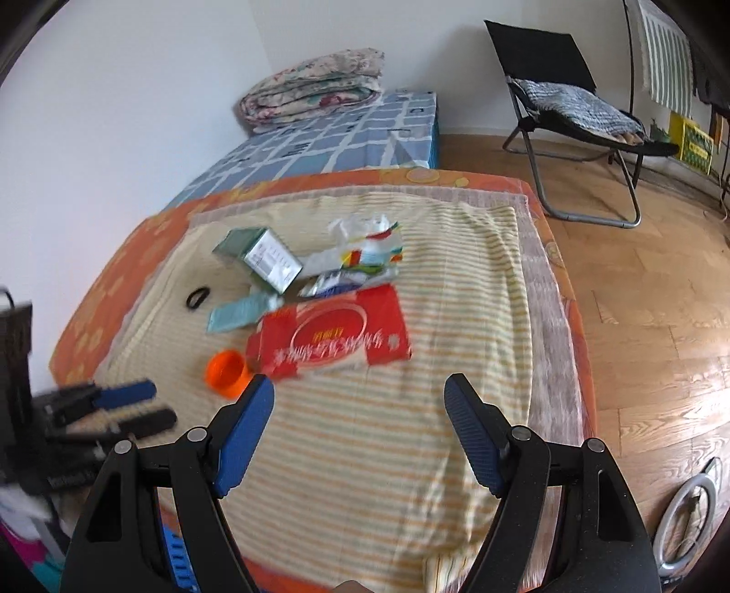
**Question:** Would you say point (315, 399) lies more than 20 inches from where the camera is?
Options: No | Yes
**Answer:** No

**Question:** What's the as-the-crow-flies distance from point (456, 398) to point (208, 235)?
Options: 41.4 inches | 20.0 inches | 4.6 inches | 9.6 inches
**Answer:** 20.0 inches

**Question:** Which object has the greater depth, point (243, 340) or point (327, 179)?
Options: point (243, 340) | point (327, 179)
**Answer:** point (327, 179)

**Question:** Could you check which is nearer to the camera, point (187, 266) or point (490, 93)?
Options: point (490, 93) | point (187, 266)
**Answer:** point (187, 266)

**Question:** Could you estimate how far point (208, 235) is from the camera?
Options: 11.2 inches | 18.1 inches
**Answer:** 18.1 inches

